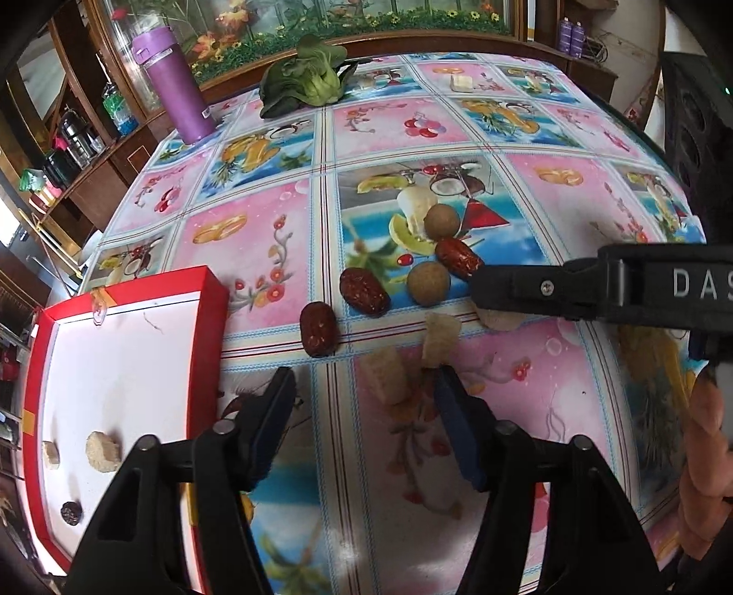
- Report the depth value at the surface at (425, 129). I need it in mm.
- Looking through the camera, the surface at (425, 129) is about 231 mm away.
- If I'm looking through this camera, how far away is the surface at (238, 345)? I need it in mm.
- The depth of the surface at (238, 345) is 148 mm.
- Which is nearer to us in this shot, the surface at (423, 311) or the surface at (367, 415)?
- Between the surface at (423, 311) and the surface at (367, 415), the one that comes first in depth is the surface at (367, 415).
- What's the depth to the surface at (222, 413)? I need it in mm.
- From the look of it, the surface at (222, 413) is 129 mm from the camera.
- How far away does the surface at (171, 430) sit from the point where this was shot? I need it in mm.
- The depth of the surface at (171, 430) is 120 mm.
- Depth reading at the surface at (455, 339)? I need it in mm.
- The camera is separated from the surface at (455, 339) by 126 mm.
